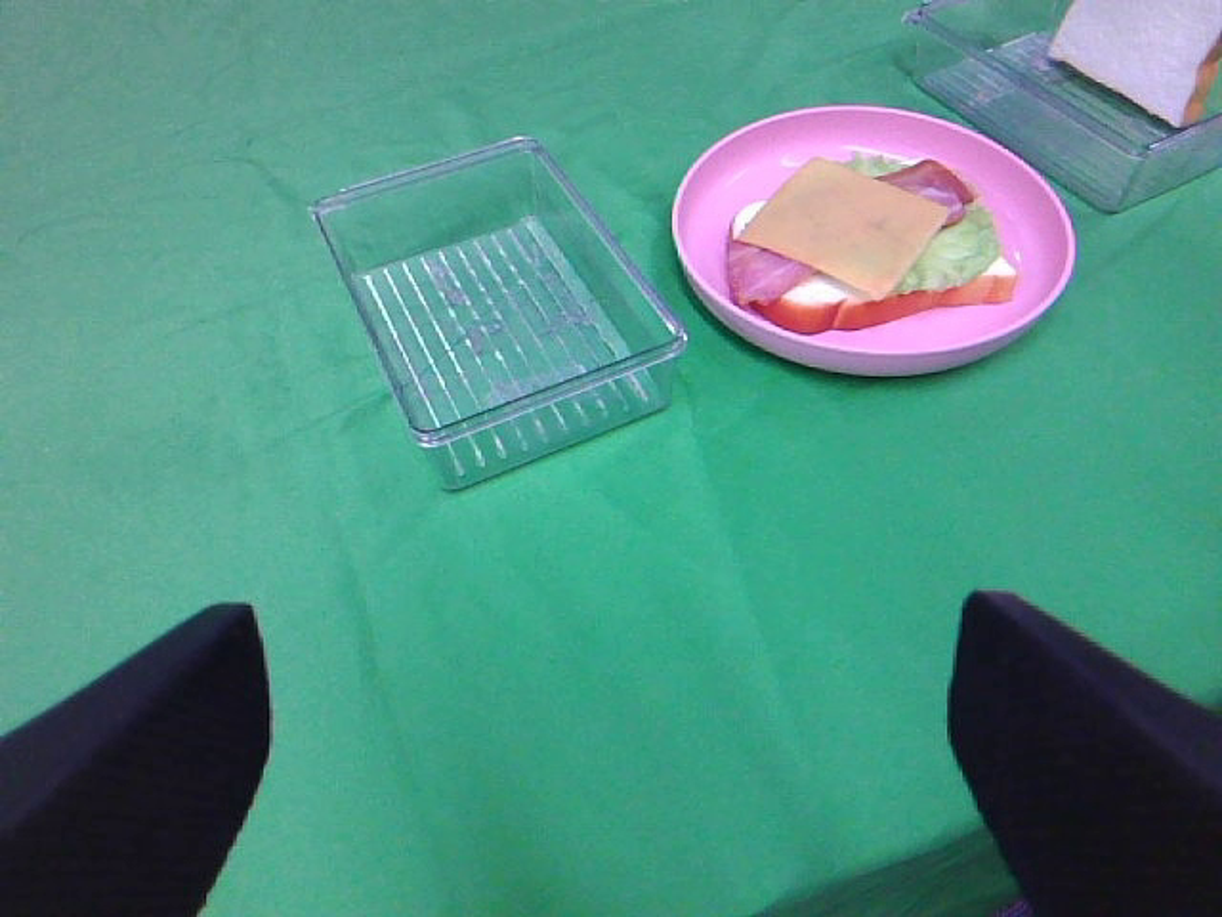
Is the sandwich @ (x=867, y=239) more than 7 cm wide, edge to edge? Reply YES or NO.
YES
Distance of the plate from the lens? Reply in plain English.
56.9 cm.
